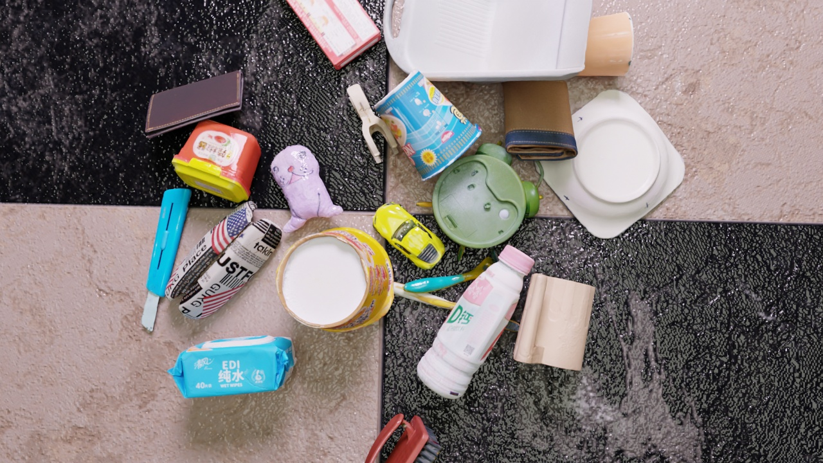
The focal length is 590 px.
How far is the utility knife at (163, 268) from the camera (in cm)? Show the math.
Opposite edges: (178, 188), (148, 330)
Real span across the view ≈ 18.9 cm
Span in the image = √((178 - 148)² + (330 - 188)²) = 145 px
Depth = focal length · real span / span in the image = 590 · 18.9 / 145 = 76.9 cm
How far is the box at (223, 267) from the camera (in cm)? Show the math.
Opposite edges: (266, 219), (180, 311)
Real span across the view ≈ 16.1 cm
Span in the image = √((266 - 180)² + (311 - 219)²) = 126 px
Depth = focal length · real span / span in the image = 590 · 16.1 / 126 = 75.4 cm
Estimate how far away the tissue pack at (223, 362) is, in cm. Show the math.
Opposite edges: (168, 372), (294, 360)
Real span across the view ≈ 15.7 cm
Span in the image = √((294 - 168)² + (372 - 360)²) = 127 px
Depth = focal length · real span / span in the image = 590 · 15.7 / 127 = 72.9 cm
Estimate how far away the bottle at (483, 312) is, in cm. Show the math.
Opposite edges: (520, 251), (432, 391)
Real span across the view ≈ 20.3 cm
Span in the image = √((520 - 432)² + (391 - 251)²) = 165 px
Depth = focal length · real span / span in the image = 590 · 20.3 / 165 = 72.6 cm
